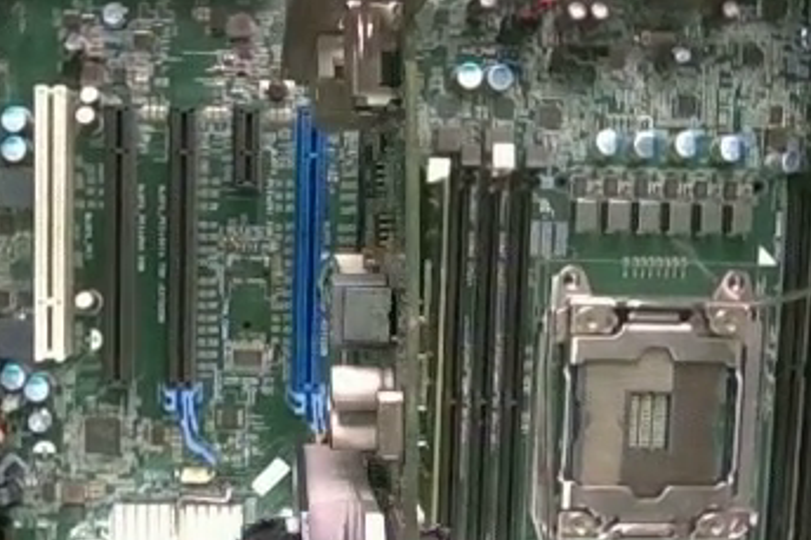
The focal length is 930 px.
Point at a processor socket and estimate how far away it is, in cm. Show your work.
Pixel: (647, 406)
Edges: (536, 416), (755, 422)
Apparent size = sqrt((755 - 536)^2 + (422 - 416)^2) = 219 px
Real size ≈ 7.6 cm
Distance = focal length * real size / apparent size = 930 * 7.6 / 219 = 32.3 cm
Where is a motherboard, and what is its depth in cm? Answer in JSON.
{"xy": [647, 154], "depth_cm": 29.7}
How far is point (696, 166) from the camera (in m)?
0.305
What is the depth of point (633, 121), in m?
0.304
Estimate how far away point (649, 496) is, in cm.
31.2
